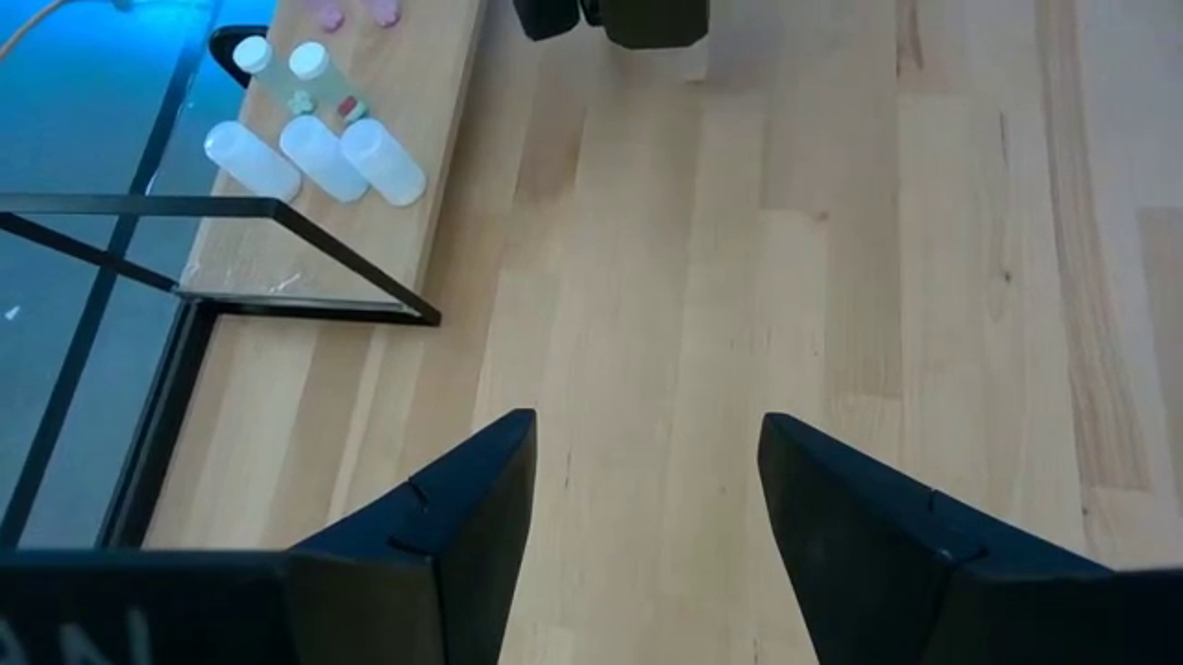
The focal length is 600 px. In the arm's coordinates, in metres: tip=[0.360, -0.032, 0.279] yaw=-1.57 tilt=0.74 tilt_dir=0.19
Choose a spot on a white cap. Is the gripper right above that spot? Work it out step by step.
White cap: pixel (309, 56)
Going straight down, the gripper lands at: (693, 536)
Offset right in the image ≈ -0.244 m
Offset up in the image ≈ 0.316 m
Image right, in the arm's axes = (cos(yaw), sin(yaw)) = (cos(-1.57), sin(-1.57)) = (0.001, -1.000)
Image up, in the arm's axes = (-sin(yaw), cos(yaw)) = (1.000, 0.001)
Move = offset right × image right + offset up × image up = -0.244 × (0.001, -1.000) + 0.316 × (1.000, 0.001) = (0.316, 0.244) m
Target = tip + move = (0.360, -0.032) + (0.316, 0.244) = (0.676, 0.212) m
Distance to move = √(0.316² + 0.244²) = 0.399 m
Lined up (within 0.02 m)? 0.399 ≥ 0.02, so no
